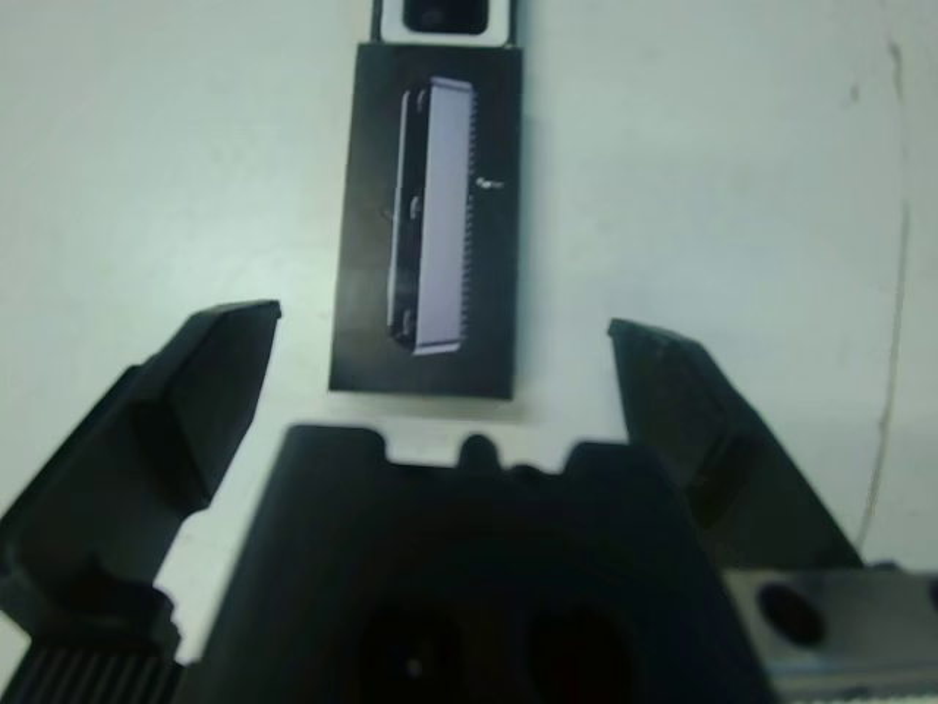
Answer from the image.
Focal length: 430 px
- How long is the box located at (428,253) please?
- It's about 4.3 inches long.
